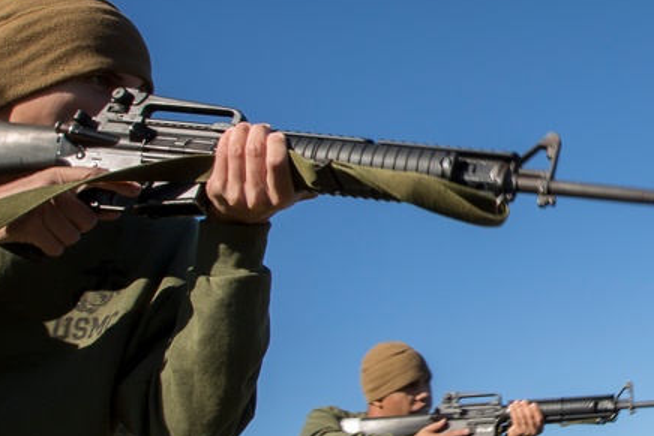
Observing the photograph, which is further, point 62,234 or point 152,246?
point 152,246

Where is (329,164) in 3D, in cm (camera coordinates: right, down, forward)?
(1, -11, 224)

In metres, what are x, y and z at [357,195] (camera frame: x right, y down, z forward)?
(0.07, -0.05, 2.29)

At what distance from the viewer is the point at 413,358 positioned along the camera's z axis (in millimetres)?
6020

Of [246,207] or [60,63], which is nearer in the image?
[246,207]

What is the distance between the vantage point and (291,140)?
7.61 feet

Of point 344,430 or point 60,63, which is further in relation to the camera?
point 344,430

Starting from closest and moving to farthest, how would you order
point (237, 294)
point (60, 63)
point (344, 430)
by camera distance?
point (237, 294) → point (60, 63) → point (344, 430)

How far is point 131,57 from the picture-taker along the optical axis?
277 cm

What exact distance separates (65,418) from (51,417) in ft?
0.09

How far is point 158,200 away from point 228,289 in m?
0.32

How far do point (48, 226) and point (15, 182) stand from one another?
0.68 feet

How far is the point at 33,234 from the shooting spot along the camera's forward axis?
2262 millimetres

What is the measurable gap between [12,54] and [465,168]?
3.79ft

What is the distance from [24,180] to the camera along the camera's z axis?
242 cm

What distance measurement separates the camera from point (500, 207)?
7.44 ft

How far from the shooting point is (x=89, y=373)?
2346 millimetres

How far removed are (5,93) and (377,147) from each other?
98 cm

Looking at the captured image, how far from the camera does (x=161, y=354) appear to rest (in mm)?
2444

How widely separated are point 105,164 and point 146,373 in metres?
0.47

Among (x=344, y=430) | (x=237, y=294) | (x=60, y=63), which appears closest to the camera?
(x=237, y=294)

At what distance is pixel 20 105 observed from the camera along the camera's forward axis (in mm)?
2746

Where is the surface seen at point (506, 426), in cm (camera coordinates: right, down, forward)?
(114, 133, 661)
